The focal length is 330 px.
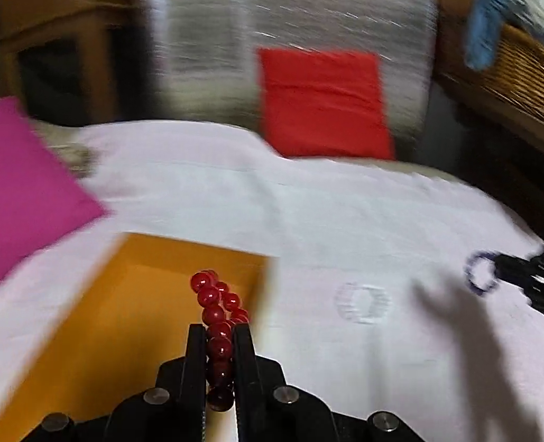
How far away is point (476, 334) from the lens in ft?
1.19

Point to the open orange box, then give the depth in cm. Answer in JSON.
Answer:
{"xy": [88, 363], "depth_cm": 29.5}

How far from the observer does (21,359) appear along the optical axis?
0.28 m

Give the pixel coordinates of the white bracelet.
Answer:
(361, 303)

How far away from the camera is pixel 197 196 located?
0.62m

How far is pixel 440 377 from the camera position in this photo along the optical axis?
0.31 m

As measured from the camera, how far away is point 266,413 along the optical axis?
2.84 inches

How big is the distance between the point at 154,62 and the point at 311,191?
0.75 metres

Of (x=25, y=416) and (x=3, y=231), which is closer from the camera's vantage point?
(x=25, y=416)

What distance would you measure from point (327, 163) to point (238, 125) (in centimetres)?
47.9

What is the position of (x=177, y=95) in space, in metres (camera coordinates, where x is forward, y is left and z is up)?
(1.058, 0.316, 0.450)

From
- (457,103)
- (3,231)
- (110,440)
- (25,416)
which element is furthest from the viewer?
(457,103)

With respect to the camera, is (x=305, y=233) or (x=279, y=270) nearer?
(x=279, y=270)

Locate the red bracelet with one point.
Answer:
[218,331]

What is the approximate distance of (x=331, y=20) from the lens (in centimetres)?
91.2

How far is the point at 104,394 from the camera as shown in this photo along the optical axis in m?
0.27

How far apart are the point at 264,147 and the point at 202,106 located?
447mm

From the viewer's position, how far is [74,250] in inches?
18.34

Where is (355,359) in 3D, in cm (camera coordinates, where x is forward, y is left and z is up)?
(33.5, -9.9, -15.2)

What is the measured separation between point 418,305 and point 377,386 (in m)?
0.14
